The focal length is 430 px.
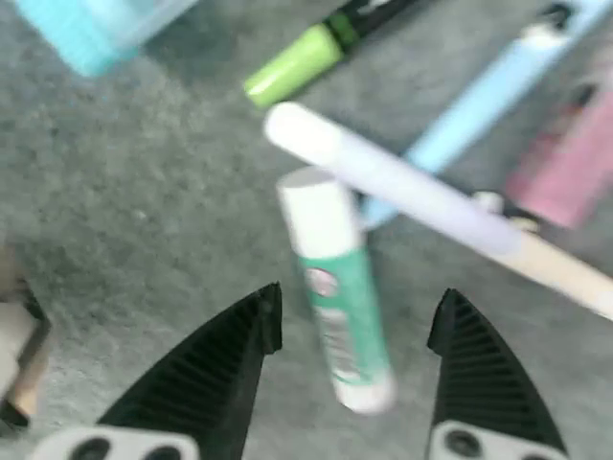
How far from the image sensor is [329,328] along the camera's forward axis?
0.138 metres

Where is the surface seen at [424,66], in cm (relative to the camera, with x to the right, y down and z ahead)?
(3.1, -4.6, 12.3)

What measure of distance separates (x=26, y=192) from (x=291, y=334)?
0.327 ft

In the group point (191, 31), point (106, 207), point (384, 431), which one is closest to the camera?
point (191, 31)

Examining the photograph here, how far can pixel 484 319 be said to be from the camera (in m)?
0.114

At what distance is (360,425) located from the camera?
0.588 ft

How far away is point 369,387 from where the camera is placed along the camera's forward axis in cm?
14.7

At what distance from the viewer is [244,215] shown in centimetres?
14.0

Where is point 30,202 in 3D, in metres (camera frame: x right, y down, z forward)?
(-0.091, -0.009, 0.138)

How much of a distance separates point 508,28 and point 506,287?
0.275 feet

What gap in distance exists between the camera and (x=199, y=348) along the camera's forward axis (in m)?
0.101

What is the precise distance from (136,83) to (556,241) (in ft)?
0.464

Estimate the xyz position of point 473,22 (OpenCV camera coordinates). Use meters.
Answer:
(0.043, -0.057, 0.119)

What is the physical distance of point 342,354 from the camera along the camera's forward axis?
14.1 centimetres

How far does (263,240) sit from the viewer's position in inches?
5.67

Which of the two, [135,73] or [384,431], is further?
[384,431]

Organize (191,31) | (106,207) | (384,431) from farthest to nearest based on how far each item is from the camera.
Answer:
(384,431) > (106,207) > (191,31)

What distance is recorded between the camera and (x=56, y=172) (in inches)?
5.30

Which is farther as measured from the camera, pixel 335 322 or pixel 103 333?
pixel 103 333

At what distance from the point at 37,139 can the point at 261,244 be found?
0.074 metres

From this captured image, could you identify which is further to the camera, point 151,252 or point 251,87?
point 151,252

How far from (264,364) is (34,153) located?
10.6cm

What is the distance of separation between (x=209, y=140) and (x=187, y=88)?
0.051 feet
